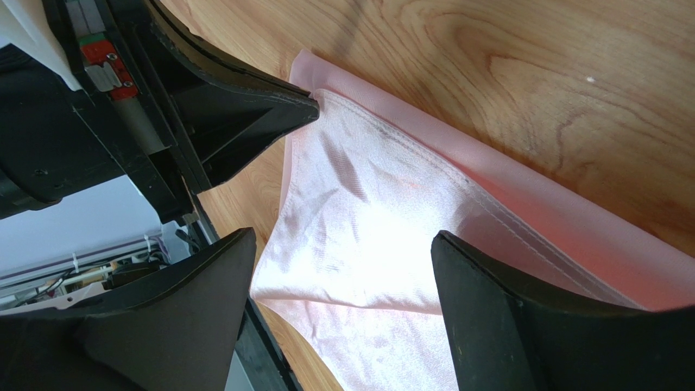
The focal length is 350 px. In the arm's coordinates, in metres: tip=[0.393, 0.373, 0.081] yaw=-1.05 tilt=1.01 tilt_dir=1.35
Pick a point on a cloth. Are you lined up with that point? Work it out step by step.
Cloth: at (392, 180)
Going straight down, the gripper lands at: (422, 208)
Error right in the picture: about -0.021 m
Error up in the picture: about 0.012 m
Picture right, in the arm's axes = (cos(yaw), sin(yaw)) = (cos(-1.05), sin(-1.05)) = (0.498, -0.867)
Picture up, in the arm's axes = (-sin(yaw), cos(yaw)) = (0.867, 0.498)
Move = error right * picture right + error up * picture up = -0.021 * (0.498, -0.867) + 0.012 * (0.867, 0.498) = (0.000, 0.024) m
Target = tip + move = (0.393, 0.373) + (0.000, 0.024) = (0.393, 0.397) m
Length of the move = sqrt(0.000^2 + 0.024^2) = 0.024 m
Lined up (within 0.02 m)? 0.024 >= 0.02, so no
